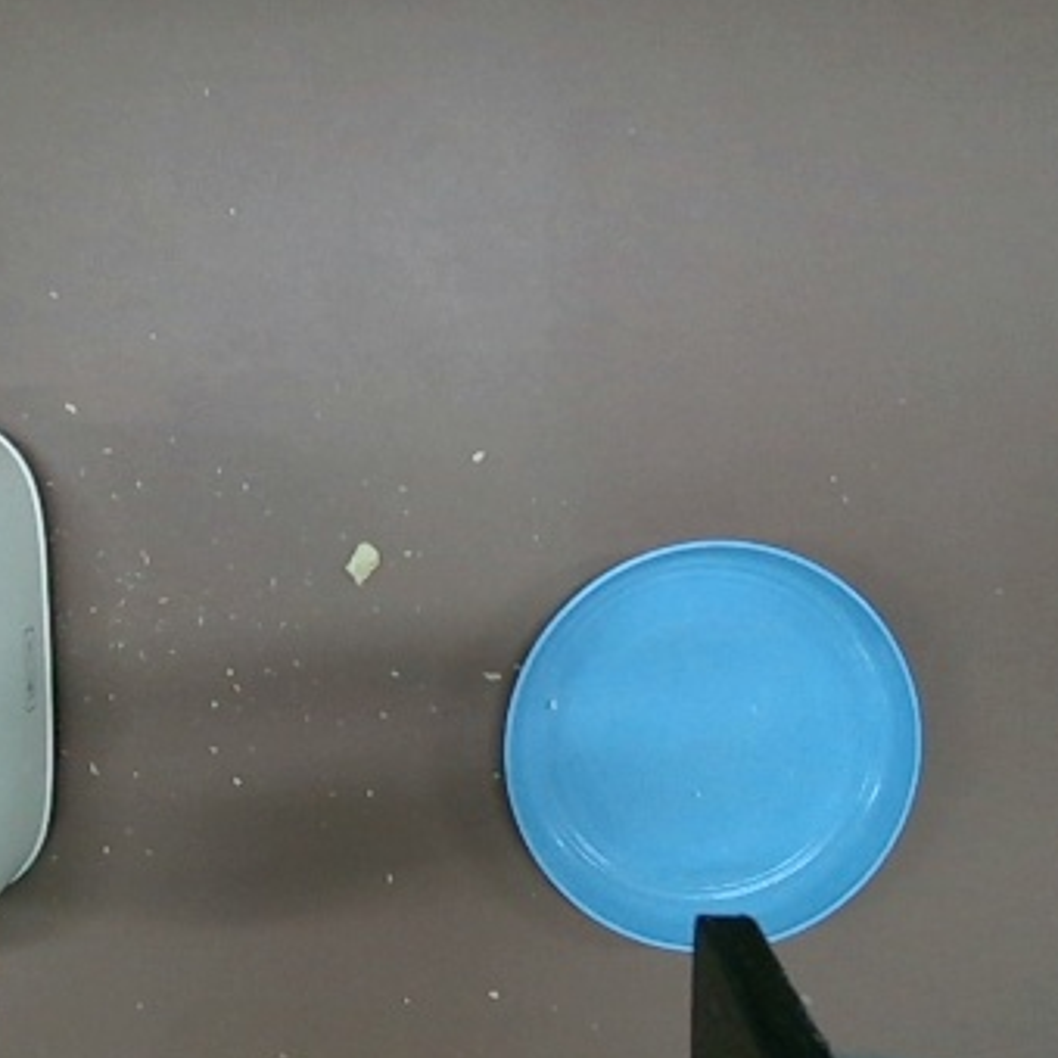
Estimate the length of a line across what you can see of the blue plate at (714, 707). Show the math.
Real size ≈ 19.8 cm
Opposite edges: (505, 765), (920, 720)
Apparent size = √((920 − 505)² + (765 − 720)²) = 417 px
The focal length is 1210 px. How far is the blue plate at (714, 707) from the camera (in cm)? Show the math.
Distance from the camera = focal length × real size ÷ apparent size = 1210 × 19.8 ÷ 417 = 57.5 cm
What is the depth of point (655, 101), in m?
0.57
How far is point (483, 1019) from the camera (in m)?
0.60
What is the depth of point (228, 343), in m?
0.57
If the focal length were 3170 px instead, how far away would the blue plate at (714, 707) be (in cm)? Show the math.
Distance from the camera = focal length × real size ÷ apparent size = 3170 × 19.8 ÷ 417 = 150.5 cm
